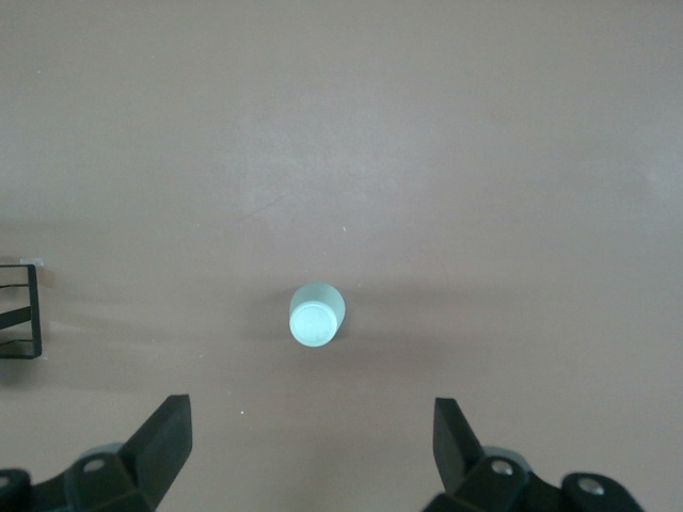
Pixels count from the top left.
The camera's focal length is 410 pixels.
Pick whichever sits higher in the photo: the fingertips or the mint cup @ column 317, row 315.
In the photo, the mint cup @ column 317, row 315 appears higher than the fingertips.
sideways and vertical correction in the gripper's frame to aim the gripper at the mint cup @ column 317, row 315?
Go 1.7 cm left and 4.5 cm down.
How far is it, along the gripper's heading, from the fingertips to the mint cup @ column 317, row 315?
Something like 31.9 cm.
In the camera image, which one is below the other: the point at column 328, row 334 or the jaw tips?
In the camera image, the jaw tips are below the point at column 328, row 334.
